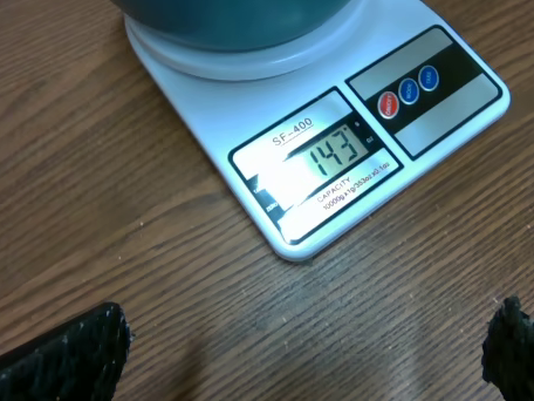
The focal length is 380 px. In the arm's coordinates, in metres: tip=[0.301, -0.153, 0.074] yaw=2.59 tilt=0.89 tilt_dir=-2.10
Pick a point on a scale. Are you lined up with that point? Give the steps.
Scale: pixel (324, 115)
Going straight down, the gripper lands at: (317, 343)
Error right in the picture ≈ 0.004 m
Error up in the picture ≈ 0.106 m
Picture right, in the arm's axes = (cos(yaw), sin(yaw)) = (cos(2.59), sin(2.59)) = (-0.852, 0.524)
Picture up, in the arm's axes = (-sin(yaw), cos(yaw)) = (-0.524, -0.852)
Move = error right × picture right + error up × picture up = 0.004 × (-0.852, 0.524) + 0.106 × (-0.524, -0.852) = (-0.059, -0.088) m
New position = tip + move = (0.301, -0.153) + (-0.059, -0.088) = (0.242, -0.241) m
Distance to move = √((-0.059)² + (-0.088)²) = 0.106 m
Lined up (within 0.02 m)? 0.106 ≥ 0.02, so no
